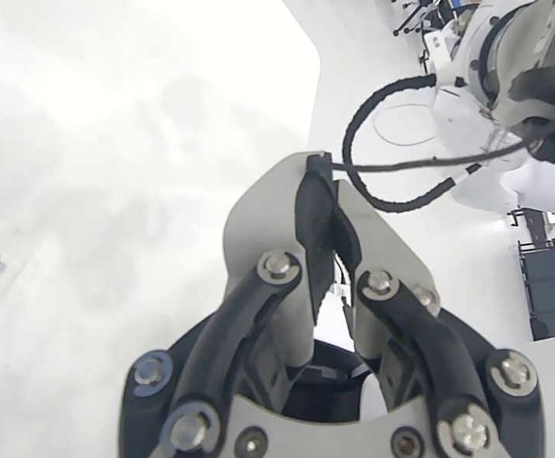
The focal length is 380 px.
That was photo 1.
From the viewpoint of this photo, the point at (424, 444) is 6.4 cm away.
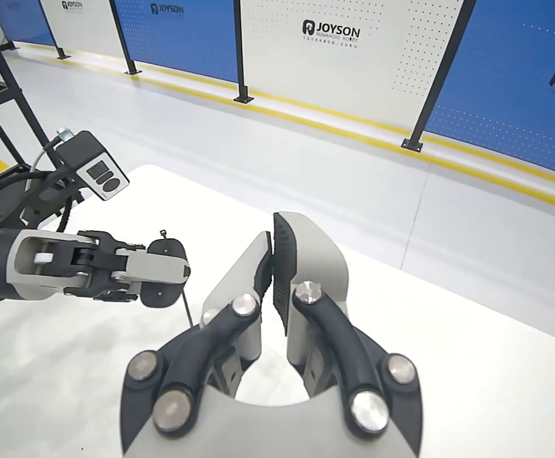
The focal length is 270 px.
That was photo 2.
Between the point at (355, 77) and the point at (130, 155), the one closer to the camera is the point at (355, 77).
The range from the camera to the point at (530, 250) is 130.0 cm.
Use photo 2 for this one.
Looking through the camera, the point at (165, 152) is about 146.0 cm away.
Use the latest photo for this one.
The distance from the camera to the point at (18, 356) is 35.1 cm.
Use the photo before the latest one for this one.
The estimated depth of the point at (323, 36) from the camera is 224.1 cm.
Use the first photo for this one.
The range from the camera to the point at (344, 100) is 231.5 cm.
